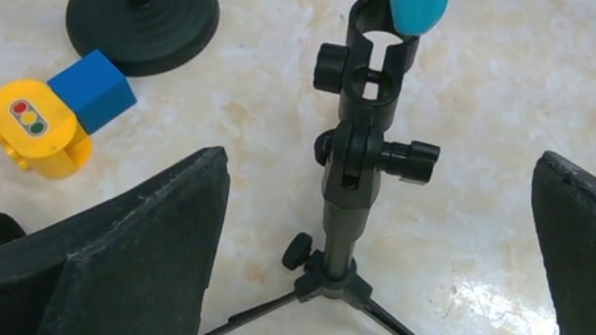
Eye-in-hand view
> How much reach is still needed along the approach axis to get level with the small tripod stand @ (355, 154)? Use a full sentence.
Along the tool axis, the small tripod stand @ (355, 154) sits beyond the tool tip by 0.9 inches.
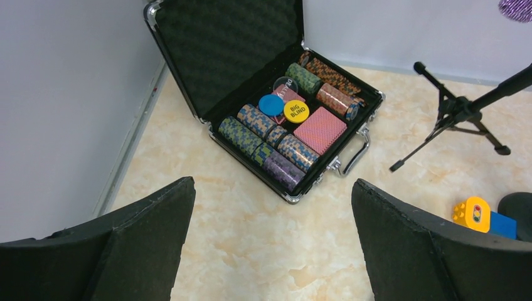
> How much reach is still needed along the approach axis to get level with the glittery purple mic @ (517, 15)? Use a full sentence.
Along the tool axis, the glittery purple mic @ (517, 15) sits beyond the tool tip by 7.7 inches.
